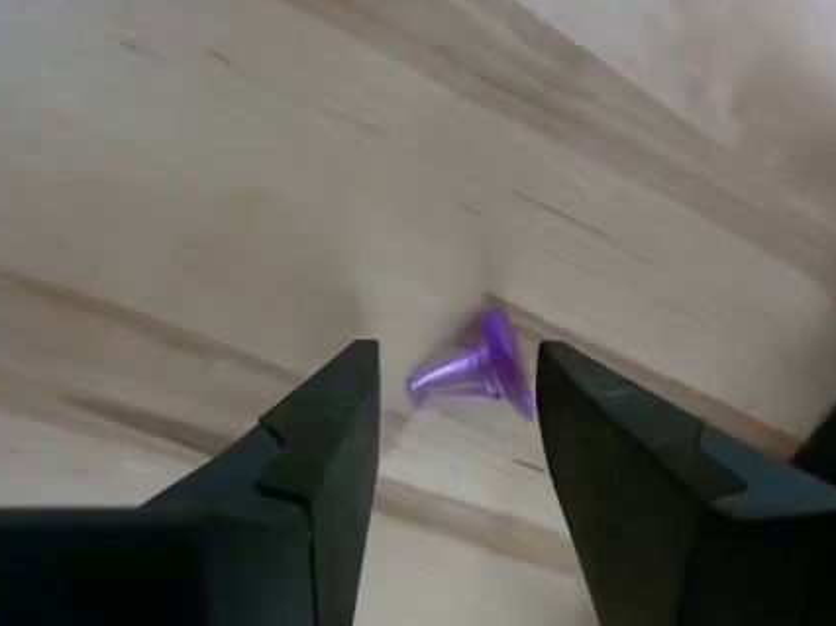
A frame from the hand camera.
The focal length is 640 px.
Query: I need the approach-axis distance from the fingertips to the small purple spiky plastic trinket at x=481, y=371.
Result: 12 mm
